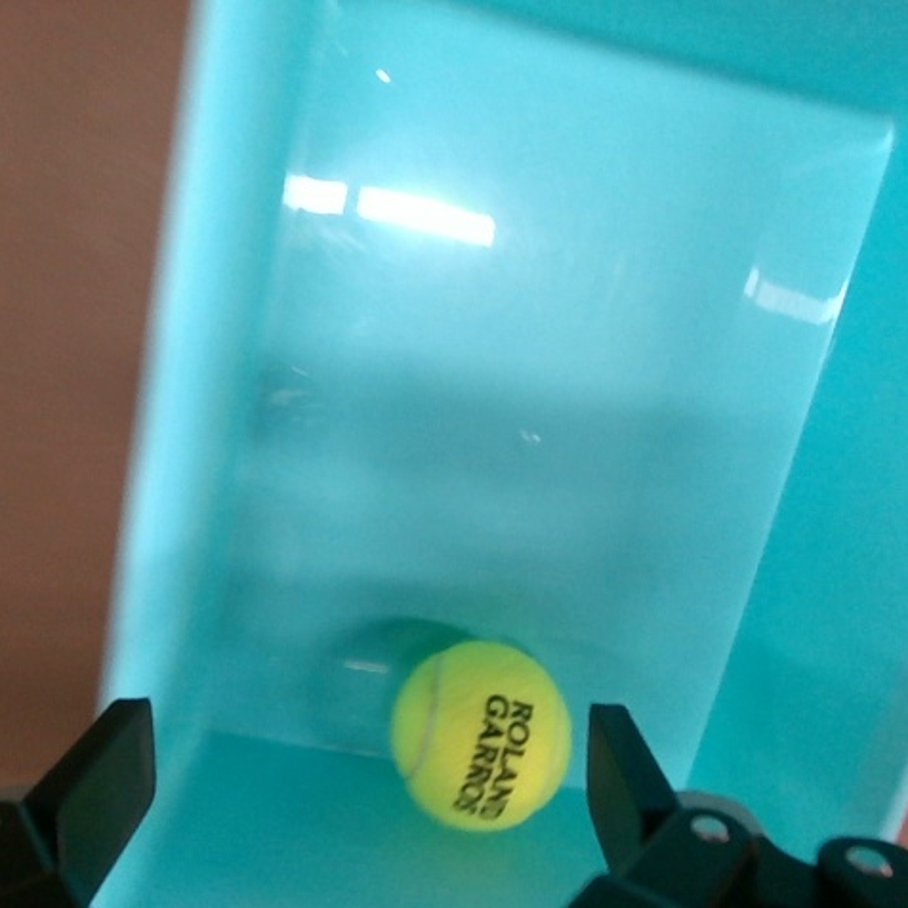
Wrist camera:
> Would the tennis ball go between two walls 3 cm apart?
Nope.
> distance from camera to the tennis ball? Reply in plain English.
It's roughly 27.1 cm from the lens.
